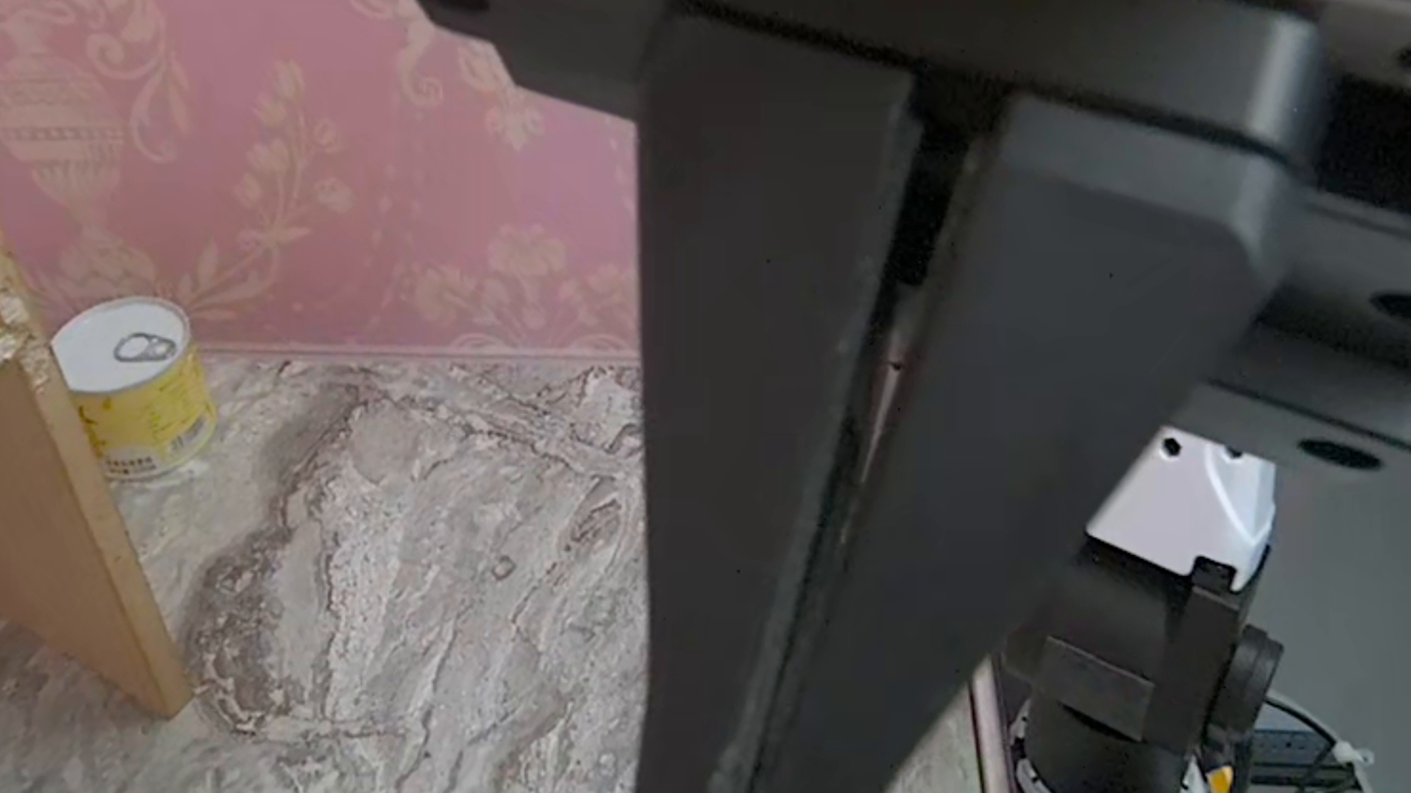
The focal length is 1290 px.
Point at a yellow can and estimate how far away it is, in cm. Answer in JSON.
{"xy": [126, 347], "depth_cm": 69.6}
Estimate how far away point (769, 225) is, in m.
0.093
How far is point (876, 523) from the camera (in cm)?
9.1
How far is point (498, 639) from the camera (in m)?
0.609
